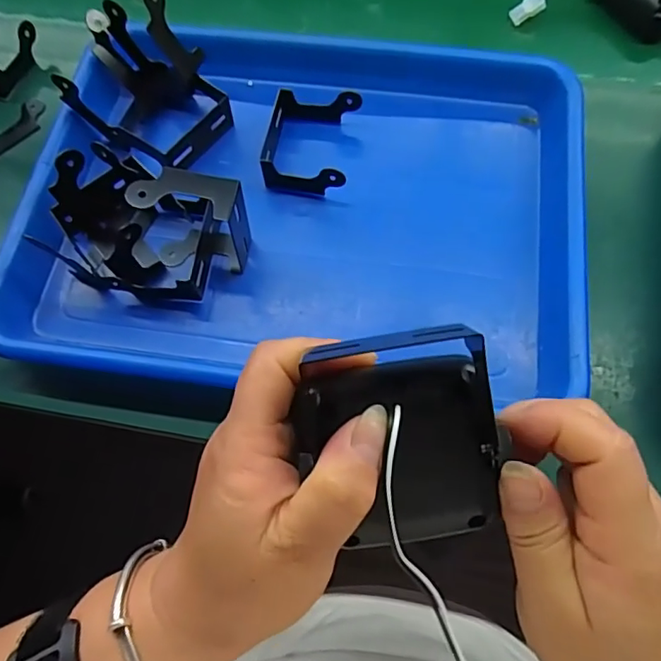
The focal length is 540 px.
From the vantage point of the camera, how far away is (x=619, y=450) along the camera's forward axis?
0.577 feet

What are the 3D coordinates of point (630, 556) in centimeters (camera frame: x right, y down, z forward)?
(9.6, 7.2, 17.3)

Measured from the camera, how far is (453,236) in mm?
338

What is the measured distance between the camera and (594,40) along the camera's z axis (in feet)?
1.37

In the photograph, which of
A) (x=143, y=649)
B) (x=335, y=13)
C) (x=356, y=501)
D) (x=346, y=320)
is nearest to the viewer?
(x=356, y=501)

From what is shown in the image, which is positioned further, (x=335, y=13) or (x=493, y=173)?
(x=335, y=13)

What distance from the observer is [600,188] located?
0.36 m

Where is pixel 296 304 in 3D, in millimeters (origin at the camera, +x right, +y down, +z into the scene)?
(-20, -15, 319)

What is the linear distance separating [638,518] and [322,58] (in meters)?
0.35

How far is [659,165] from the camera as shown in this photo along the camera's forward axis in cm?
35.9

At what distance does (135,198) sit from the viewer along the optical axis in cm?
27.0

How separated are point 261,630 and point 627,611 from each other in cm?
12.1

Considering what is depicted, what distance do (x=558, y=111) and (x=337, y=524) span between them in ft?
1.00

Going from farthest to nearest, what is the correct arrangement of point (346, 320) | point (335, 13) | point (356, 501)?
point (335, 13) > point (346, 320) > point (356, 501)

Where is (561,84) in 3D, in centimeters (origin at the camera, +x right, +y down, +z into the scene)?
(14.7, -15.7, 34.5)

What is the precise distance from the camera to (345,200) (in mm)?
349

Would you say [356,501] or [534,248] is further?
[534,248]

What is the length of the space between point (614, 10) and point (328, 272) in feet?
1.03

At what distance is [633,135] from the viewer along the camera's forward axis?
0.37m

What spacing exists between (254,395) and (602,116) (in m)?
0.34

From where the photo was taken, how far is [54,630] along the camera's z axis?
206 mm

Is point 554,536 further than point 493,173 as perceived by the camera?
No
